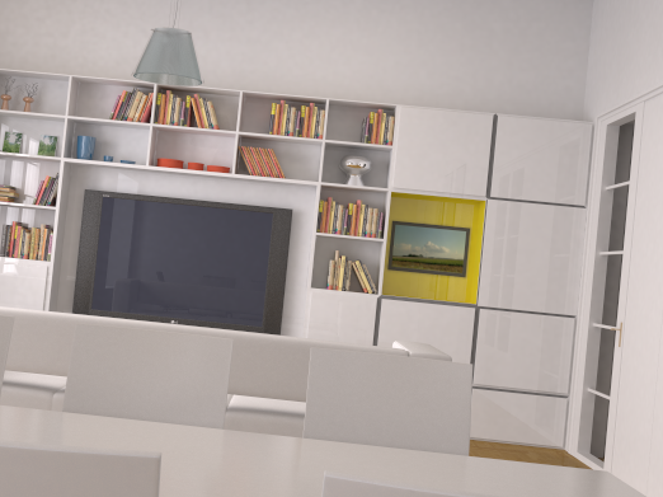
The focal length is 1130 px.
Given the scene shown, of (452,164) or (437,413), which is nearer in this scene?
(437,413)

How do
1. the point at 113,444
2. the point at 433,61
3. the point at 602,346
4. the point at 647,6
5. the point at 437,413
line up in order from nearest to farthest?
the point at 113,444
the point at 437,413
the point at 647,6
the point at 602,346
the point at 433,61

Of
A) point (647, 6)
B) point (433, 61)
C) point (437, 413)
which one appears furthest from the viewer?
point (433, 61)

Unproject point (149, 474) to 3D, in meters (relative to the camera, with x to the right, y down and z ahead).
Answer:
(-0.21, 0.26, 1.28)

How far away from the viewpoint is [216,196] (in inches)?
351

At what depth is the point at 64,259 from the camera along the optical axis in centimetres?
886

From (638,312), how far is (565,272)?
59.0 inches

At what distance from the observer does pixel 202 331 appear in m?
4.81

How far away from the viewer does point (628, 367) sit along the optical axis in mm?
7312

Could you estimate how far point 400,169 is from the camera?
341 inches

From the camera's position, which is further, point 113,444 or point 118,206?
point 118,206

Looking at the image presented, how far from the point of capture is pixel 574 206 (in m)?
8.73

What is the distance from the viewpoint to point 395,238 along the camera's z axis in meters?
8.95

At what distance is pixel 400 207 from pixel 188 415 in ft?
19.2

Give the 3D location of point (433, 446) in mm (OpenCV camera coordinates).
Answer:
(289, 567, 3271)

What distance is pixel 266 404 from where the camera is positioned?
5107 mm

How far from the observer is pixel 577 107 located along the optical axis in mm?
9113

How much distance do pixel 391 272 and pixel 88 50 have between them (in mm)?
3033

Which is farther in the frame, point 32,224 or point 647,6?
point 32,224

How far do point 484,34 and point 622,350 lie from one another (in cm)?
294

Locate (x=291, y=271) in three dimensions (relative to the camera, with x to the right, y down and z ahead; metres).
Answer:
(-0.32, 0.18, 8.92)

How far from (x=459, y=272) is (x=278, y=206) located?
151 centimetres

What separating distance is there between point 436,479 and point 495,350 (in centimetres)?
624
